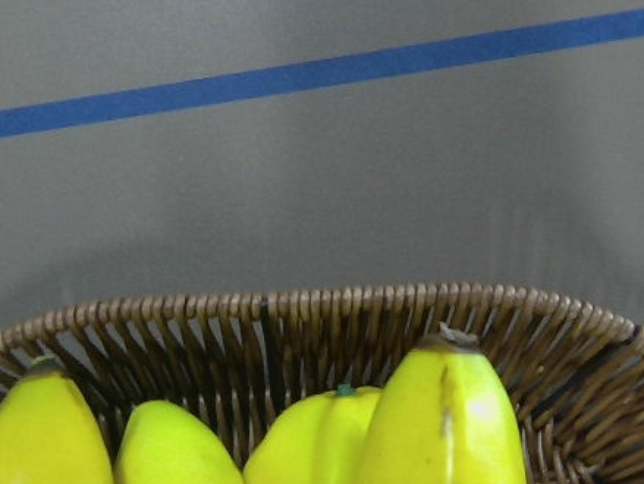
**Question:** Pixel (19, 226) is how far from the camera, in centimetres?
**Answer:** 25 centimetres.

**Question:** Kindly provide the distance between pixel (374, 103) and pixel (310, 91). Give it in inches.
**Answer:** 1 inch.

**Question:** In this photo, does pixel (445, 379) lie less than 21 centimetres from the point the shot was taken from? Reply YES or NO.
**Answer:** YES.

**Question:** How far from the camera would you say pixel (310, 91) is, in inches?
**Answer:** 10 inches.

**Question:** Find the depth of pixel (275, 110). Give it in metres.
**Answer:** 0.25 metres.

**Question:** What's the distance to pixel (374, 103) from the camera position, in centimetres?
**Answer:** 25 centimetres.

